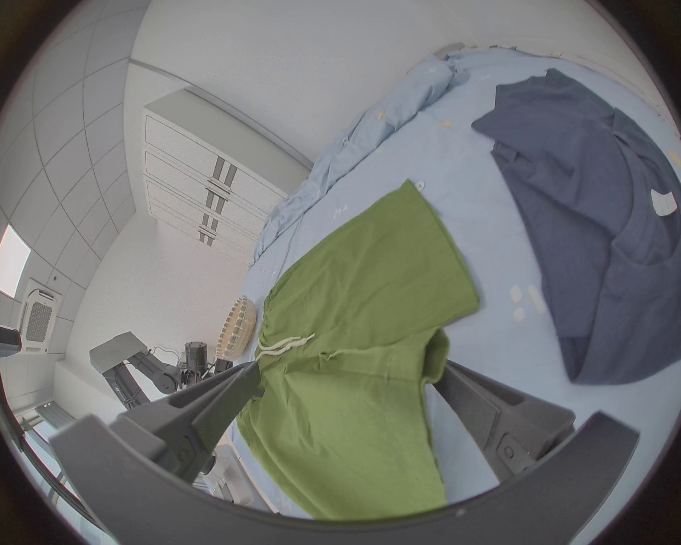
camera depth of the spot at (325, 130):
133.3 centimetres
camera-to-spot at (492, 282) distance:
14.2 centimetres
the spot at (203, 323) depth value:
221.7 centimetres
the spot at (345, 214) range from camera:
45.2 centimetres
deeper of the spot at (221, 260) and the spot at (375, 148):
The spot at (221, 260)
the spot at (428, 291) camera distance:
18.6 centimetres
